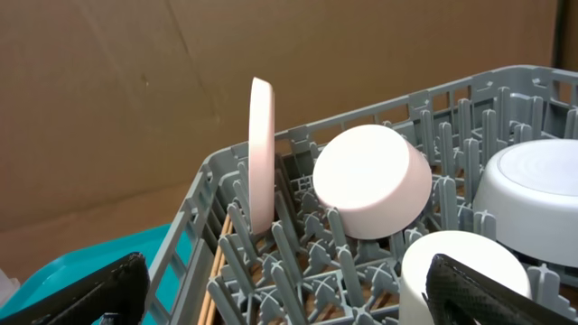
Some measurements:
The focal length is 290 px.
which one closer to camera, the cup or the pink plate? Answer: The cup.
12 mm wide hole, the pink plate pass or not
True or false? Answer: False.
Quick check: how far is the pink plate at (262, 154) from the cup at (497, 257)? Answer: 184 mm.
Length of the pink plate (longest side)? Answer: 159 mm.
